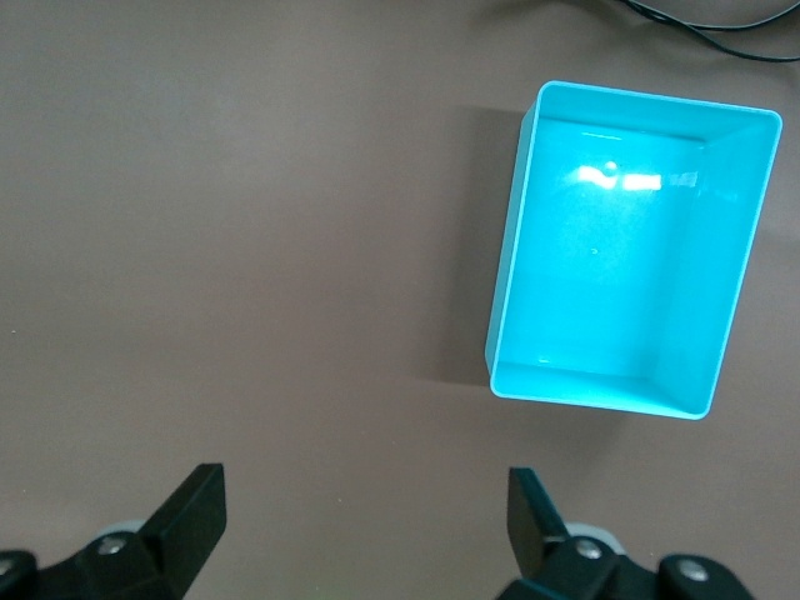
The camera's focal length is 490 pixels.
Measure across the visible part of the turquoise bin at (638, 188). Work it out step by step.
Actual size: about 31.9 cm
Edge pixels: (605, 408), (656, 95)
Size in pixels = sqrt((656 - 605)^2 + (408 - 95)^2) = 317 px
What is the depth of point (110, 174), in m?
0.574
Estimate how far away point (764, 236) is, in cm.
58.4
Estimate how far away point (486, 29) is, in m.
0.544
